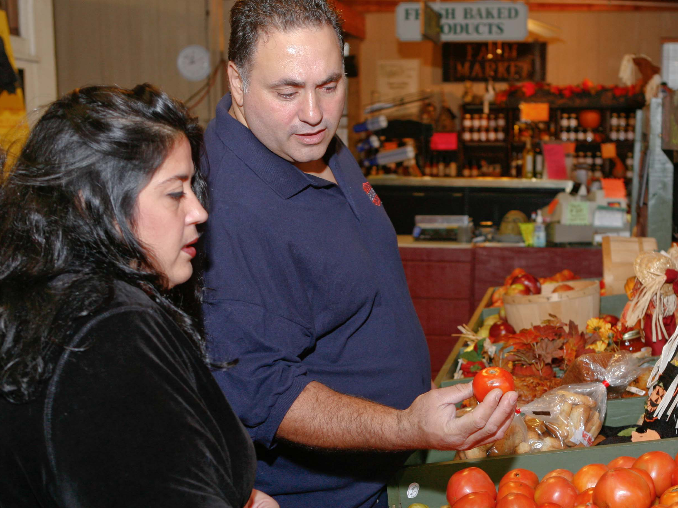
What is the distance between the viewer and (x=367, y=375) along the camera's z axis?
57.6 inches

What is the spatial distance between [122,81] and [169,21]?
806 mm

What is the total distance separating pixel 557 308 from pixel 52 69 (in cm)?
320

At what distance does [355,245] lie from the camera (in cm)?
147

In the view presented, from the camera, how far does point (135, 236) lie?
0.87 m

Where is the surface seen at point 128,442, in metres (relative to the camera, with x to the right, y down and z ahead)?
(-0.24, 0.22, 0.75)

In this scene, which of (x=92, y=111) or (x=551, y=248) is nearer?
(x=92, y=111)

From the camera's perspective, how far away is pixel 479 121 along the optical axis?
28.7 ft

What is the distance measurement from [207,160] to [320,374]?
52cm

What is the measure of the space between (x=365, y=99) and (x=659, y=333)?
28.0 feet

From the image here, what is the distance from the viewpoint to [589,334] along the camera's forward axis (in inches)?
89.1

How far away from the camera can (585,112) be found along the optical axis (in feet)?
26.9

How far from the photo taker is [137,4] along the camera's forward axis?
16.5 ft

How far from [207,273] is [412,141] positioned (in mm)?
6941

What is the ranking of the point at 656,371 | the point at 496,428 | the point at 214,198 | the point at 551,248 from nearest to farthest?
the point at 496,428 < the point at 214,198 < the point at 656,371 < the point at 551,248

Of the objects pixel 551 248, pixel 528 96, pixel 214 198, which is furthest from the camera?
pixel 528 96

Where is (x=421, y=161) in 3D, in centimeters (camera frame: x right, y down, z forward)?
(106, -119, 829)

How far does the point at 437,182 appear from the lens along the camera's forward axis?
271 inches

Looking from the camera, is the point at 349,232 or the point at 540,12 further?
the point at 540,12

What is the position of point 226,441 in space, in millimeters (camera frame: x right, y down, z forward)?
(-160, 268, 925)

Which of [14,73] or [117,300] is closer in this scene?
[117,300]

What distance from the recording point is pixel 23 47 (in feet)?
12.1

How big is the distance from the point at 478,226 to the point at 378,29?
4791 millimetres
